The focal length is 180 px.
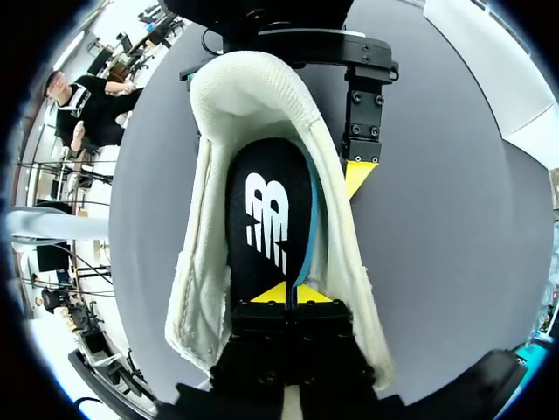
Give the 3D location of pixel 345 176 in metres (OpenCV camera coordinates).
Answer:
(0.034, -0.025, 0.113)

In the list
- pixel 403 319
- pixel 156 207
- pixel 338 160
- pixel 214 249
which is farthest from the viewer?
pixel 156 207

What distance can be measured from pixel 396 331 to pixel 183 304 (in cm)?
17.9

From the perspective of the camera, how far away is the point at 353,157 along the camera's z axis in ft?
0.330

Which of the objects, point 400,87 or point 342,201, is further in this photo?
point 400,87

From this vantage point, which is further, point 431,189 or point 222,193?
point 431,189

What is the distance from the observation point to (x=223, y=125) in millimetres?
72

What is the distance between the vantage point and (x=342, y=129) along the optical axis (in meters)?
0.154

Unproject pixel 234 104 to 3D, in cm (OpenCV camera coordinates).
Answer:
(-2.4, -4.5, 6.3)

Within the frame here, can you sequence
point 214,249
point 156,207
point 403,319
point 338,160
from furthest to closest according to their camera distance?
1. point 156,207
2. point 403,319
3. point 214,249
4. point 338,160

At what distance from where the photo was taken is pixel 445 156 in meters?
0.131

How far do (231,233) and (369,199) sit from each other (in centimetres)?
11.1

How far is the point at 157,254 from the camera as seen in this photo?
0.610 feet

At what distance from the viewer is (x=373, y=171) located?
0.480 ft

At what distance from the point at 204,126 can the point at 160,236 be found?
0.187 metres

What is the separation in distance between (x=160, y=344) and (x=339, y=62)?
39.2 centimetres

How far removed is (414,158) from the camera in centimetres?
13.9

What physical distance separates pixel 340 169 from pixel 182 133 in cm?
22.2

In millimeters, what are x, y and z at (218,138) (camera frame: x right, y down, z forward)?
(-35, -36, 77)

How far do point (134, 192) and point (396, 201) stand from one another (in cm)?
34.1

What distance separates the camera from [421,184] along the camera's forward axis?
0.137 m

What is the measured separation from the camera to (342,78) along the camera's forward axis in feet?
0.514

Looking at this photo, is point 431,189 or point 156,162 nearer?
point 431,189
